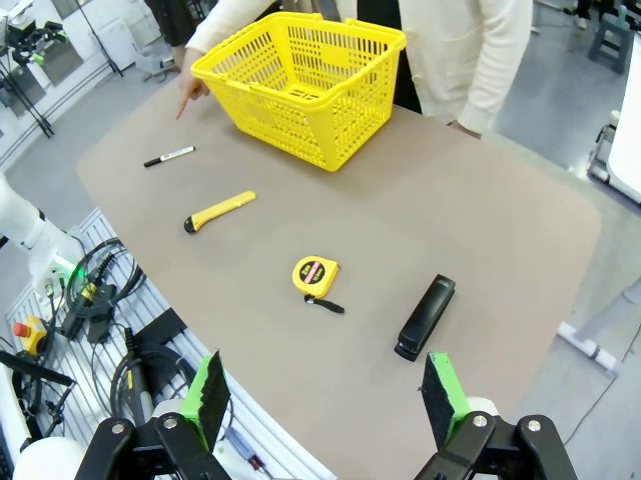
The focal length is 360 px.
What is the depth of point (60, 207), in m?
2.328
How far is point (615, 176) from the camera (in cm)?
54.8
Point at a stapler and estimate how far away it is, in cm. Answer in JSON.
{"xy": [426, 316], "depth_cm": 44.3}
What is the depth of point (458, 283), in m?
0.499
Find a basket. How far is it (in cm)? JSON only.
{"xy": [301, 81], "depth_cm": 79.5}
